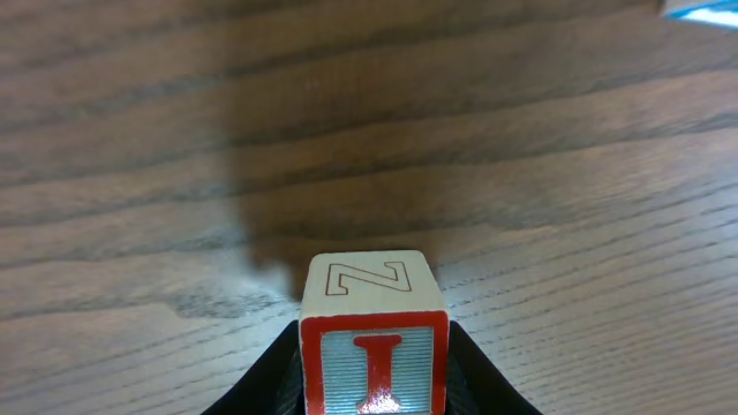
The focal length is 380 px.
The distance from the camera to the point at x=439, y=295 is 3.1 in.
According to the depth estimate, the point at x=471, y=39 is 3.4 in from the camera.
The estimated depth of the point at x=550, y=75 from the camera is 3.5 in.
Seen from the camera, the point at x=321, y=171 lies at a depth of 3.7 in.
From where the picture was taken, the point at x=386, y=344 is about 2.9 in away.
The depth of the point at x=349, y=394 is 3.0 in.
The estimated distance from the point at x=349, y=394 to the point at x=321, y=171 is 2.0 in.
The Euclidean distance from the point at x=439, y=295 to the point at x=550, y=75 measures 2.3 in.
